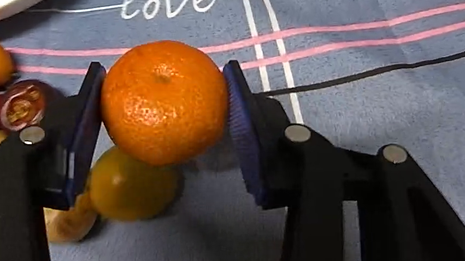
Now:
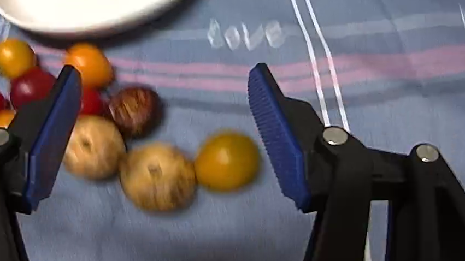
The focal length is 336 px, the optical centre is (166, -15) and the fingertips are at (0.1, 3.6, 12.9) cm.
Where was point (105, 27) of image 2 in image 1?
[5, 10]
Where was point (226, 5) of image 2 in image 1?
out of view
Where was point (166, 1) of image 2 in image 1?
out of view
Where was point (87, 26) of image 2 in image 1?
out of view
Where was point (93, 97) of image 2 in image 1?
out of view
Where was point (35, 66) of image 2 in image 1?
out of view
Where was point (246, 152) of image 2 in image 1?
[149, 171]
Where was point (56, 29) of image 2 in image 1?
out of view
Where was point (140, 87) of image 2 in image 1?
[34, 81]
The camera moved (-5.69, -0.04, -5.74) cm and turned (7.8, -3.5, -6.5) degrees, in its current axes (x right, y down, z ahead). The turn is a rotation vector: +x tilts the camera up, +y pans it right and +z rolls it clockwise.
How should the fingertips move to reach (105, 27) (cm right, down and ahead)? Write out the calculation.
Match in image 1: (5, 10)
Lens distortion: too large to triangulate
Depth by eye: about 27.4 cm
Right of the camera = (x - centre x) * depth / focal length = (105 - 166) * 27.4 / 336 = -5.0 cm
Down from the camera = (y - centre y) * depth / focal length = (27 - (-15)) * 27.4 / 336 = 3.4 cm
From the fingertips = (right, down, depth) - fingertips = (-5.0, 3.4, 27.4) - (0.1, 3.6, 12.9) = (-5.1, -0.2, 14.5) cm
Would the fingertips close on that exact spot? no
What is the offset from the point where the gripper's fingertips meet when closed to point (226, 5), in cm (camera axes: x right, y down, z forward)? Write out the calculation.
Match in image 1: out of view, so can't triangulate
Depth by eye: about 31.7 cm
Right of the camera = (x - centre x) * depth / focal length = (226 - 166) * 31.7 / 336 = 5.7 cm
Down from the camera = (y - centre y) * depth / focal length = (5 - (-15)) * 31.7 / 336 = 1.9 cm
From the fingertips = (right, down, depth) - fingertips = (5.7, 1.9, 31.7) - (0.1, 3.6, 12.9) = (5.6, -1.7, 18.8) cm
Would the fingertips close on that exact spot? no
